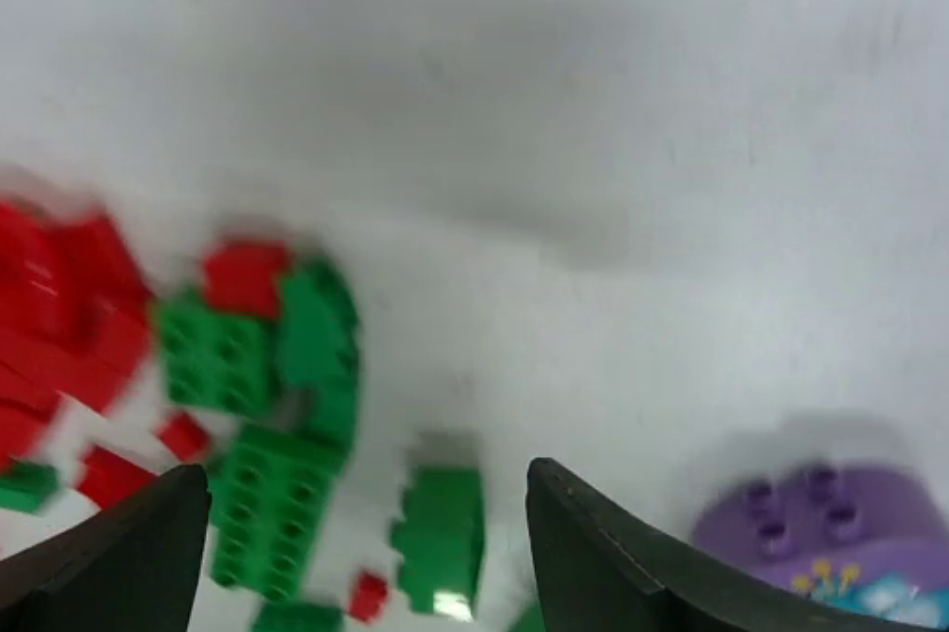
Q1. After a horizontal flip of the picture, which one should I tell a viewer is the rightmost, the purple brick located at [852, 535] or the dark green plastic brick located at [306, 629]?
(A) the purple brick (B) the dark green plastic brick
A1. B

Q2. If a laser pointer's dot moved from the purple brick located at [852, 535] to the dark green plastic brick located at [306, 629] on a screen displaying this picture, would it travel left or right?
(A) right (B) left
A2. B

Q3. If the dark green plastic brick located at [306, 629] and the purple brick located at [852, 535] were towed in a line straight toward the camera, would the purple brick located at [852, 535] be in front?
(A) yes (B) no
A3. A

